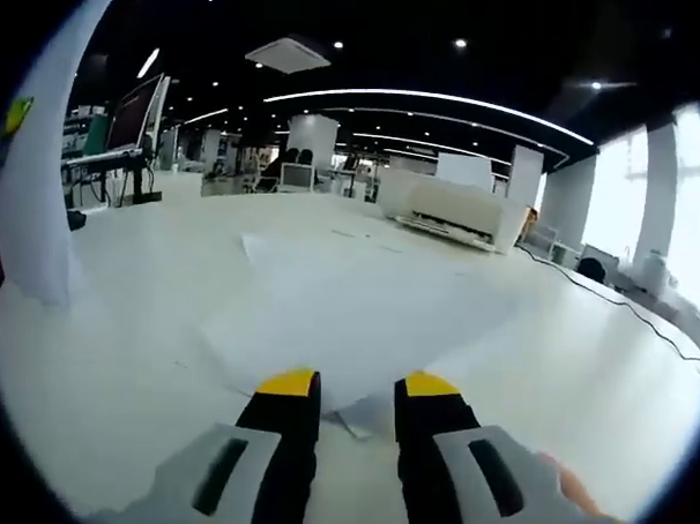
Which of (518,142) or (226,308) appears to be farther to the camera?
(518,142)

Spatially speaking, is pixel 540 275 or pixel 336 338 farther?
pixel 540 275

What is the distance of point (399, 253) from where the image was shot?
37.9 centimetres

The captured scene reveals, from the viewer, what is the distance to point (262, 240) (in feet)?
1.053

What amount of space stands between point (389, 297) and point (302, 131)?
5757mm

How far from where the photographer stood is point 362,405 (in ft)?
0.354

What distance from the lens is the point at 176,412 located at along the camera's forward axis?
0.074 metres

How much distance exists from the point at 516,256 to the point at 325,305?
25.88 inches

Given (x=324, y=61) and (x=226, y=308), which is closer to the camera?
(x=226, y=308)

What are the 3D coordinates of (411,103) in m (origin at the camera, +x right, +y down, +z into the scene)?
(1.263, -3.313, 4.168)

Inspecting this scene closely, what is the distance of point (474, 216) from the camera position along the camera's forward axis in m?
0.587

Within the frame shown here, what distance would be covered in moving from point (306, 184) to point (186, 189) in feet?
5.363

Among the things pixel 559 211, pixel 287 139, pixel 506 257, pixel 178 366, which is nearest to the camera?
pixel 178 366

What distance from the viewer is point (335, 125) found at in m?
5.184

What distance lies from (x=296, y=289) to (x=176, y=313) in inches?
4.23

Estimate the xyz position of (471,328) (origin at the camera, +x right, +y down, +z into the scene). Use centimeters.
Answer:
(11.0, 6.0, 19.6)

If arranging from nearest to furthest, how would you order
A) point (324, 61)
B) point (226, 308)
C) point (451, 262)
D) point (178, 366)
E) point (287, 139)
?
point (178, 366) < point (226, 308) < point (451, 262) < point (324, 61) < point (287, 139)

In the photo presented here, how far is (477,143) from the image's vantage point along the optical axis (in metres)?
4.824

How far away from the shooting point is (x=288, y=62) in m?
2.495

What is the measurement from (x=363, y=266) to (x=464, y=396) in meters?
0.203

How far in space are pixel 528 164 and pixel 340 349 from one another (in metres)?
5.989

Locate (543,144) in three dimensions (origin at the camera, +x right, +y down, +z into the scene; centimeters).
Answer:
(418.0, -256.9, 356.6)

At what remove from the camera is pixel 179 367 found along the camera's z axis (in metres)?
0.100
